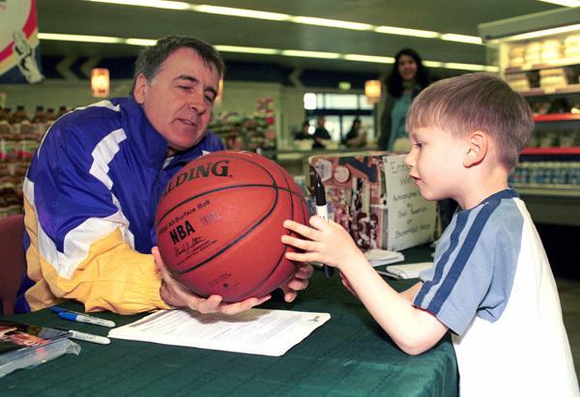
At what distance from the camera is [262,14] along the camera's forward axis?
952 cm

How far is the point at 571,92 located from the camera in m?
5.20

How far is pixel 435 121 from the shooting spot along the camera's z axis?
1185mm

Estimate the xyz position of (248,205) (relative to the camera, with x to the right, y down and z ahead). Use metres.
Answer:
(-0.08, 0.01, 1.12)

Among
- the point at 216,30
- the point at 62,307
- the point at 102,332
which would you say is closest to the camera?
the point at 102,332

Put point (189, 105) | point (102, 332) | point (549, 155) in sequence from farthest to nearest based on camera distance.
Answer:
1. point (549, 155)
2. point (189, 105)
3. point (102, 332)

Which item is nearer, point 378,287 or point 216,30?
point 378,287

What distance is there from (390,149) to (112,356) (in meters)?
4.22

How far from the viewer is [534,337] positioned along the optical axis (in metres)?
1.08

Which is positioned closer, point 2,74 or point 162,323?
point 162,323

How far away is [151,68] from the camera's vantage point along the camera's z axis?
1.85m

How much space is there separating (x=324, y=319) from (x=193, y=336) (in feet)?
0.93

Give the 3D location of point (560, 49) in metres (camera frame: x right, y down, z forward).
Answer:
(2.60, -1.43, 5.43)

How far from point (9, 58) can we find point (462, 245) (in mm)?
3177

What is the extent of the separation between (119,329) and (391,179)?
1162mm

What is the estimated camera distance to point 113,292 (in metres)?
1.33

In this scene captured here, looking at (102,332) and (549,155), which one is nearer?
(102,332)

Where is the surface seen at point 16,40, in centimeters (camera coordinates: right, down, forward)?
(-165, -96, 341)

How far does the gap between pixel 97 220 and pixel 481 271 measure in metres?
0.98

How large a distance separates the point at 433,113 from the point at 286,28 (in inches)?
399

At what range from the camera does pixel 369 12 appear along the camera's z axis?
31.2ft

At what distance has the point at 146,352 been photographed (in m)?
1.07

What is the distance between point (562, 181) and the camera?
5.21 metres
